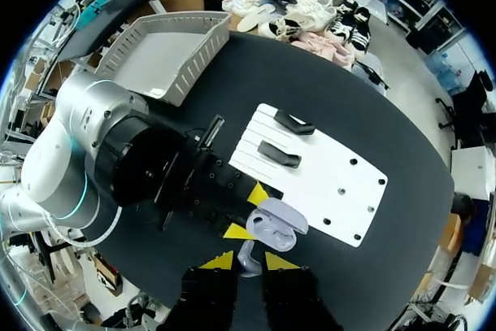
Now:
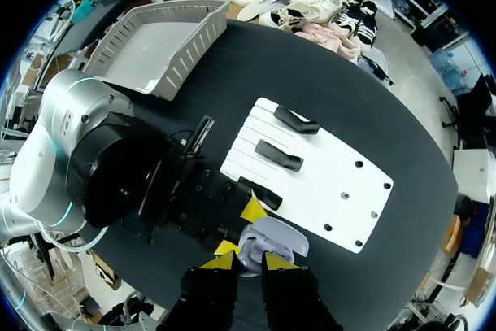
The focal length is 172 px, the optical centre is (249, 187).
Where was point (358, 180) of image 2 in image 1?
[354, 176]
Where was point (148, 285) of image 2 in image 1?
[151, 283]
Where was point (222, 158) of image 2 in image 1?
[228, 157]
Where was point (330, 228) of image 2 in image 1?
[329, 222]
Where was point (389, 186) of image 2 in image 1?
[384, 182]
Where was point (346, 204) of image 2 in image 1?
[343, 199]
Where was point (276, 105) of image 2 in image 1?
[276, 110]
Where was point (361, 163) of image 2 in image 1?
[355, 161]
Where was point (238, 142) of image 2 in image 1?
[242, 144]
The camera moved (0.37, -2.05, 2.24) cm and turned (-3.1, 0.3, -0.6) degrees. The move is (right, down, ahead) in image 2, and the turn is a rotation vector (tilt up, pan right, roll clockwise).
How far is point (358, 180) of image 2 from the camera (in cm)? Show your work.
Match in image 1: (354, 176)
Lens distortion: too large to triangulate
Depth by eye ≈ 25.4 cm
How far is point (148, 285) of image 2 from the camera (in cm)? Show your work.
Match in image 1: (151, 283)
Lens distortion: too large to triangulate
Depth by eye ≈ 31.3 cm
